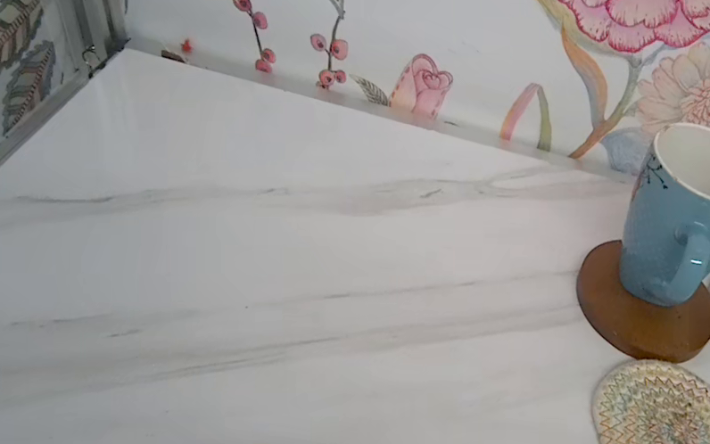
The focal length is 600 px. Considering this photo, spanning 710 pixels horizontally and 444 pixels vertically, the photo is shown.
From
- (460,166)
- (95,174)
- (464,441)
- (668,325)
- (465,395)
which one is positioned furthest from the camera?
(460,166)

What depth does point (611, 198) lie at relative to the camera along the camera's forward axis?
500 millimetres

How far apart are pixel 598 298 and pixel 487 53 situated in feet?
0.803

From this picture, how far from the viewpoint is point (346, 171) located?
1.629ft

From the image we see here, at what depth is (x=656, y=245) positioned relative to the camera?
1.183 ft

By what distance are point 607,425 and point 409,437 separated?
0.120m

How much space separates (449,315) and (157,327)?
169 millimetres

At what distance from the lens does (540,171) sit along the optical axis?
51.9cm

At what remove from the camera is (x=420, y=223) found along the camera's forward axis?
1.508ft

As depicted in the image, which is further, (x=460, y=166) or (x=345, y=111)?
(x=345, y=111)

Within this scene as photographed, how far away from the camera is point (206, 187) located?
18.56 inches

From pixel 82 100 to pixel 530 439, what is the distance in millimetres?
401

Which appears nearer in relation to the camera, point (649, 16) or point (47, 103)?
point (649, 16)

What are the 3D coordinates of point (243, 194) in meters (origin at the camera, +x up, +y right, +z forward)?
(0.015, -0.071, 0.470)

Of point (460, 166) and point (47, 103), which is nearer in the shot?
point (460, 166)

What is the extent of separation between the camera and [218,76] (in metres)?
0.572

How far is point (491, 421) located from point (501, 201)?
0.649ft

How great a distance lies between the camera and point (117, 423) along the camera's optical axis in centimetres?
33.9

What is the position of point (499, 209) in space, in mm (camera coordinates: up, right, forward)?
(10, 116, 478)

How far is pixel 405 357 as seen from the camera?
0.371 metres

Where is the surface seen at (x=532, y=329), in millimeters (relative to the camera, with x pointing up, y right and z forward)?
(-68, 120, 390)

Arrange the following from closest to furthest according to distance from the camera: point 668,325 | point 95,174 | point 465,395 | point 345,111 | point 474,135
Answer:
point 465,395 → point 668,325 → point 95,174 → point 345,111 → point 474,135

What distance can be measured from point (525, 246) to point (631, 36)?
0.206 meters
